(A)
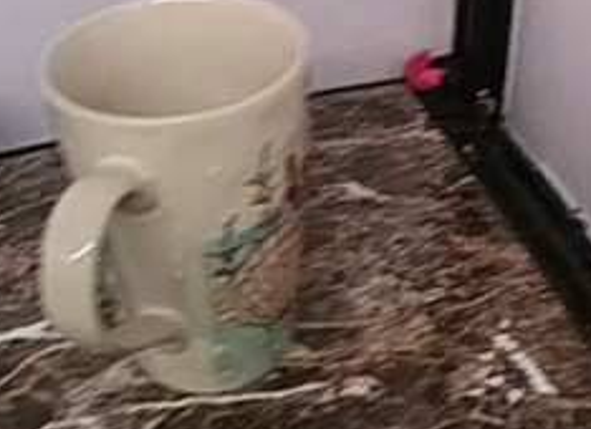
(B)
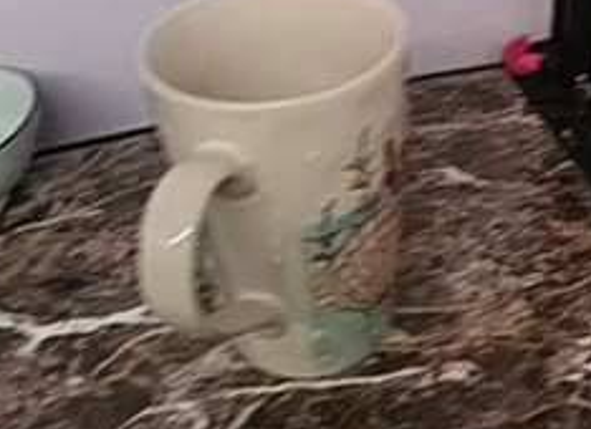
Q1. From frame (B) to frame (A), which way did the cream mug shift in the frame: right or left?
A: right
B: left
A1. B

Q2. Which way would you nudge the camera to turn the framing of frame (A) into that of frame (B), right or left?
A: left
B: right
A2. A

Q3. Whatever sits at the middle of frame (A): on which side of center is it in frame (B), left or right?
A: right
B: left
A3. A

